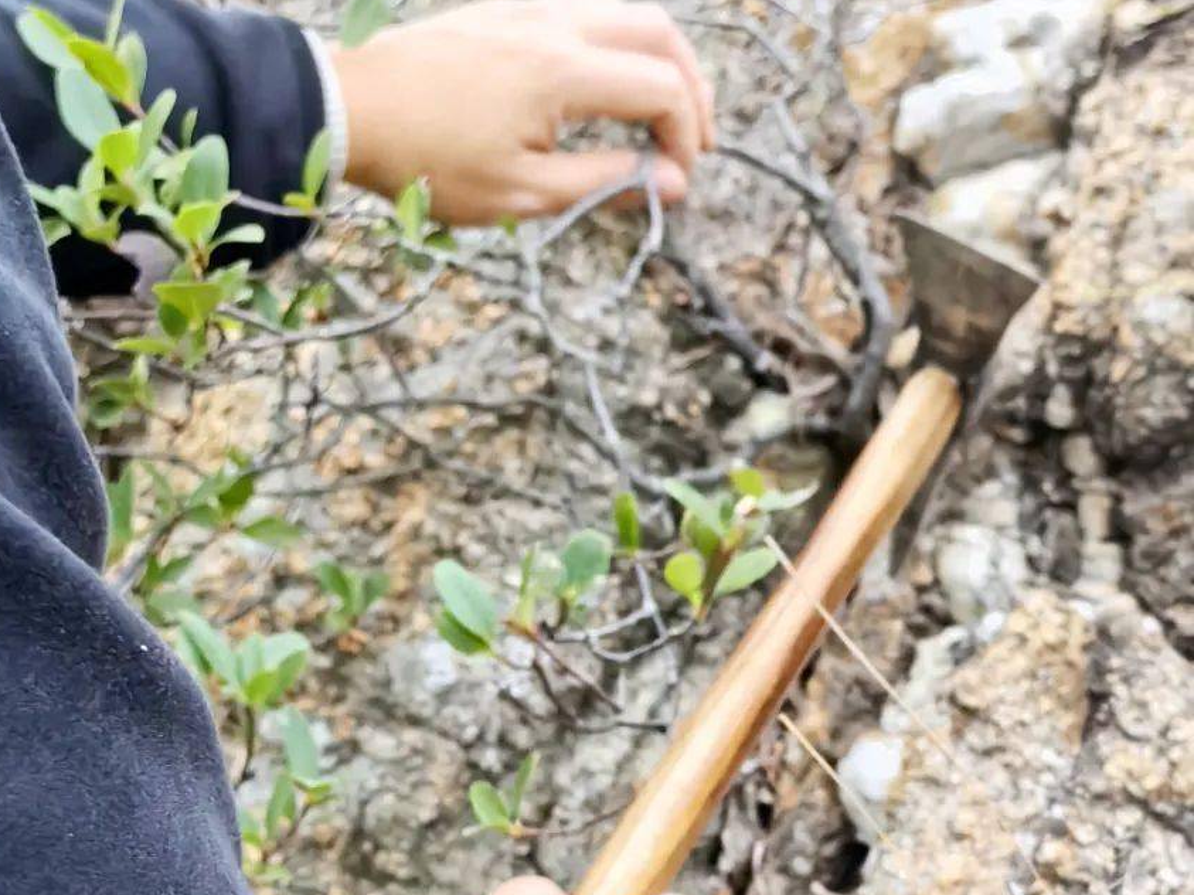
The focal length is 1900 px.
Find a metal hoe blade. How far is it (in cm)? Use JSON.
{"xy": [955, 332], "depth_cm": 91.4}
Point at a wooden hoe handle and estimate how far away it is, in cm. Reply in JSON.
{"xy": [772, 650], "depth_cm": 86.9}
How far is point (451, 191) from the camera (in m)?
0.939
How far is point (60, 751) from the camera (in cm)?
50.3
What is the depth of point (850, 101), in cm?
104.1
